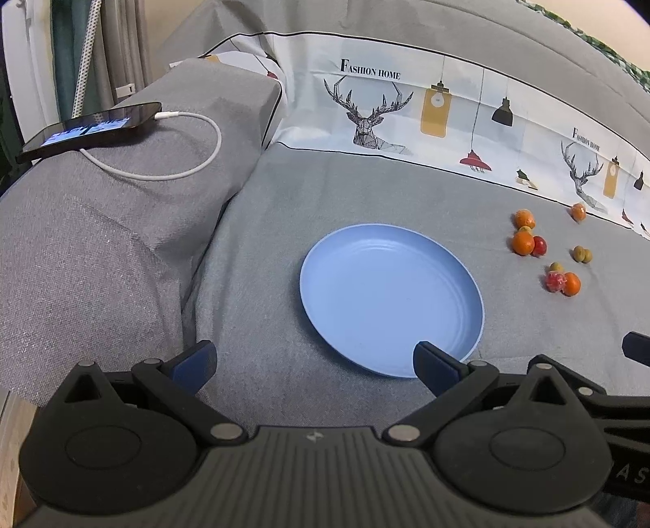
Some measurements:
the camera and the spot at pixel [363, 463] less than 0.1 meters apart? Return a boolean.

True

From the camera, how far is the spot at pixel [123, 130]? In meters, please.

0.196 meters

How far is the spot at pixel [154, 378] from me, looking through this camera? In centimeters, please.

7.9 centimeters

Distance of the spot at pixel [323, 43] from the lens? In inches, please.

19.4 inches

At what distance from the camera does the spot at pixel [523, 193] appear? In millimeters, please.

519 millimeters

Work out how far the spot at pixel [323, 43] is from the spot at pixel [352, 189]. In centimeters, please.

34.4 centimeters

